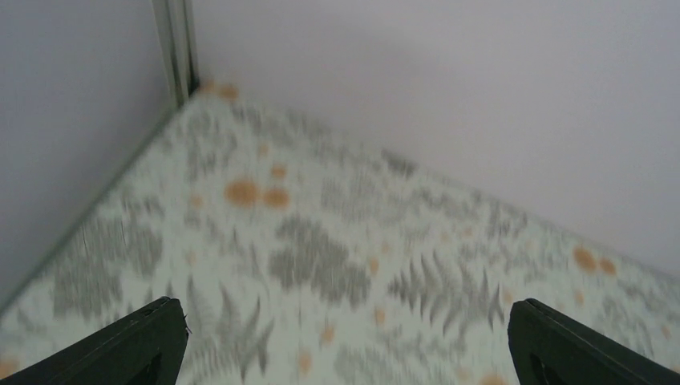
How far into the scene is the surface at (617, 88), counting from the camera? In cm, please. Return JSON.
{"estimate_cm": 33.6}
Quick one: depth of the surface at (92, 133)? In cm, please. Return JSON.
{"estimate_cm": 35.2}
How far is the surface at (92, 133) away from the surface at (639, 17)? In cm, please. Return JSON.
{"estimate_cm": 51.4}
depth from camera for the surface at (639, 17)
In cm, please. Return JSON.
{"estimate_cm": 28.6}
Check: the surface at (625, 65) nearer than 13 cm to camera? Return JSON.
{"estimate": false}
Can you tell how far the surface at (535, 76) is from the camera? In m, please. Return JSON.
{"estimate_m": 0.352}
